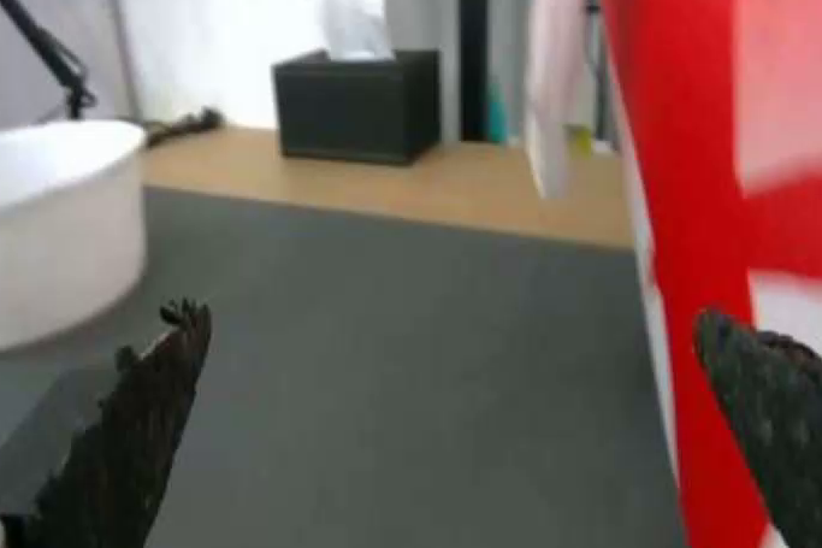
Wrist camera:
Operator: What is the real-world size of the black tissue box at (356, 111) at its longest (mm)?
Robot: 226
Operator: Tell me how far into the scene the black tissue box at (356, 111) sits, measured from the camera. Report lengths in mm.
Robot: 760
